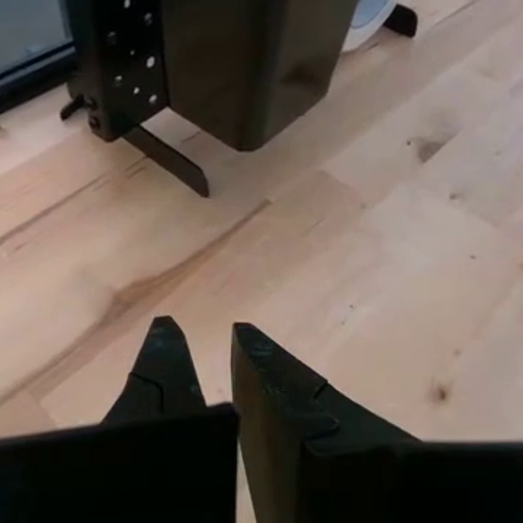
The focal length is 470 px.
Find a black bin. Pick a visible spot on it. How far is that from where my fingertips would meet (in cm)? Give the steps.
Where the fingertips would meet: pixel (237, 349), depth ≈ 11.0 cm
Black bin: pixel (241, 66), depth ≈ 20.7 cm
Ahead = object depth - fingertip depth = 20.7 - 11.0 = 9.7 cm
Right of the fingertips ≈ 1.1 cm
Down from the fingertips ≈ -10.7 cm
Straight-line distance = sqrt(ahead^2 + right^2 + down^2) = sqrt(9.7^2 + 1.1^2 + (-10.7)^2) = 14.5 cm
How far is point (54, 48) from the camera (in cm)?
34.7
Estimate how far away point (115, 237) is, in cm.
27.6
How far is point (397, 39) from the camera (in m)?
0.397
